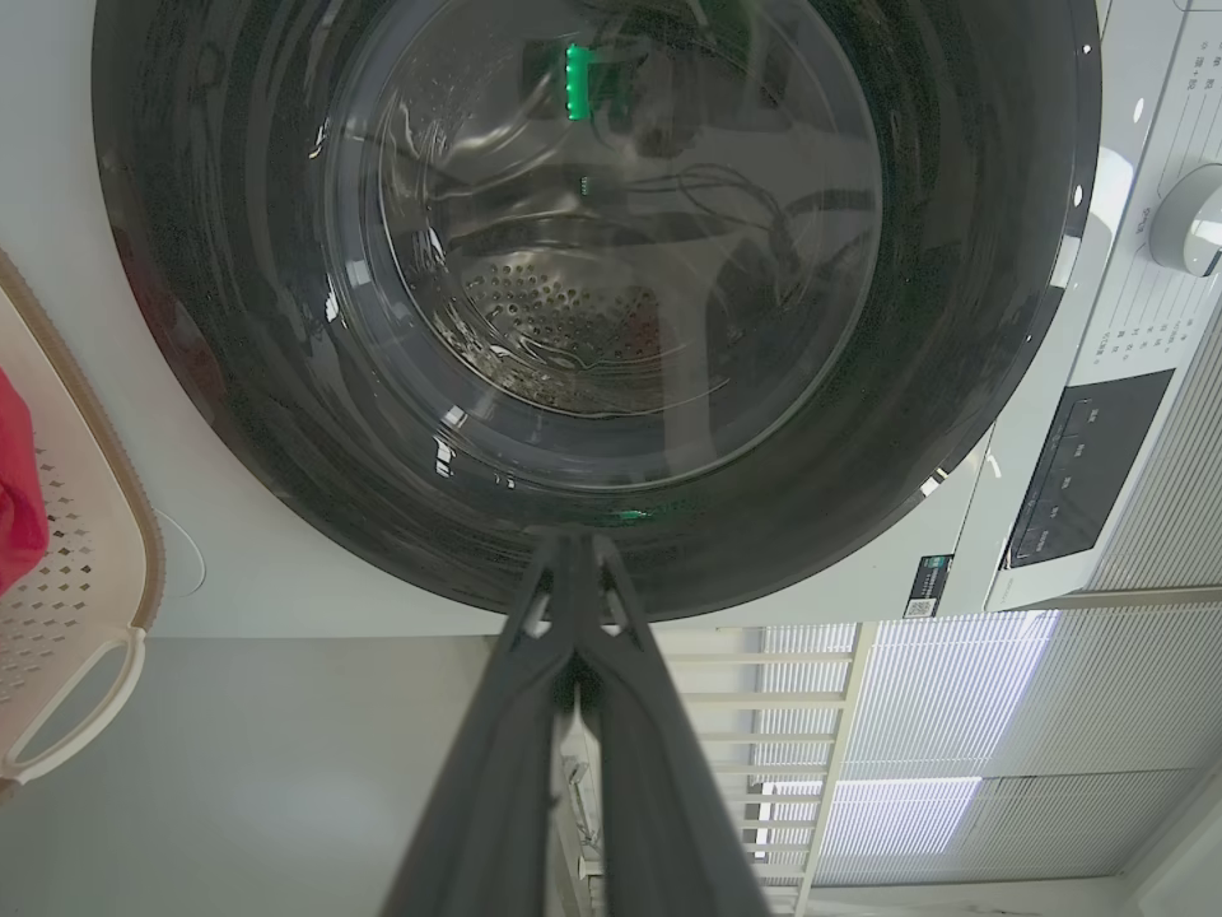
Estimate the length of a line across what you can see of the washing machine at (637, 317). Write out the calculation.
True size ≈ 62.6 cm
Opposite edges: (143, 317), (1203, 317)
Size in the image = 1203 − 143 = 1060 px
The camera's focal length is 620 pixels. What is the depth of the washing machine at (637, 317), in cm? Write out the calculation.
Depth = focal length × true size ÷ size in the image = 620 × 62.6 ÷ 1060 = 36.6 cm
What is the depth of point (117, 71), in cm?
27.9
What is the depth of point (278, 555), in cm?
46.9
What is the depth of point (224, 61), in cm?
27.9
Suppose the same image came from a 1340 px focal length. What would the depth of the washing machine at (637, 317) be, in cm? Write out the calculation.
Depth = focal length × true size ÷ size in the image = 1340 × 62.6 ÷ 1060 = 79.1 cm
